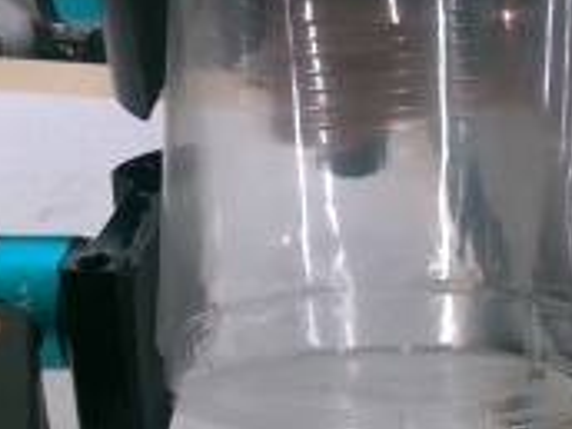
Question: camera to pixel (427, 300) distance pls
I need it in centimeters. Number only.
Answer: 7.0

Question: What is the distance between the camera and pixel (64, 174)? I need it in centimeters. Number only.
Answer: 43.0

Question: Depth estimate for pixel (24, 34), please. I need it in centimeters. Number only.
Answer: 186.3

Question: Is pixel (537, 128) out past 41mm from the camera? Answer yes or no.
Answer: yes

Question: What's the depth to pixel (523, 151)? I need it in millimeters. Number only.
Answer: 75

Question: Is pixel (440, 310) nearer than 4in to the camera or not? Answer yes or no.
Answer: yes

